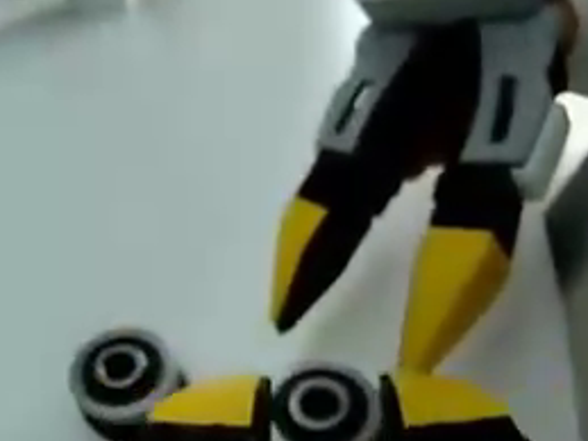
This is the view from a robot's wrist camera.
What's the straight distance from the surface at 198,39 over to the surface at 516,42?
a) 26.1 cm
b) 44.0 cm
b
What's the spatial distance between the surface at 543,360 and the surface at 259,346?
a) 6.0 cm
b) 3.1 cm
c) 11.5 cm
c
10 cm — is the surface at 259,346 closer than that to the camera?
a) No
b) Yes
a
